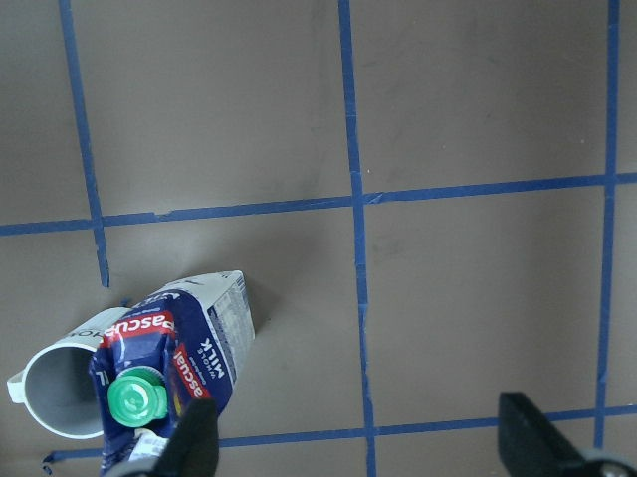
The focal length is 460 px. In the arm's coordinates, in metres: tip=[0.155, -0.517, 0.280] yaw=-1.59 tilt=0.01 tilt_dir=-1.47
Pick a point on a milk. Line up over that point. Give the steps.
Milk: at (174, 359)
Where the gripper would land: (331, 266)
Gap right in the image: about -0.099 m
Gap up in the image: about -0.024 m
Image right, in the arm's axes = (cos(yaw), sin(yaw)) = (cos(-1.59), sin(-1.59)) = (-0.019, -1.000)
Image up, in the arm's axes = (-sin(yaw), cos(yaw)) = (1.000, -0.019)
Move = gap right * image right + gap up * image up = -0.099 * (-0.019, -1.000) + (-0.024) * (1.000, -0.019) = (-0.022, 0.099) m
Goal = tip + move = (0.155, -0.517) + (-0.022, 0.099) = (0.133, -0.418) m
Distance to move = sqrt((-0.022)^2 + 0.099^2) = 0.101 m
Lined up to begin with (within 0.02 m)? 0.101 >= 0.02, so no
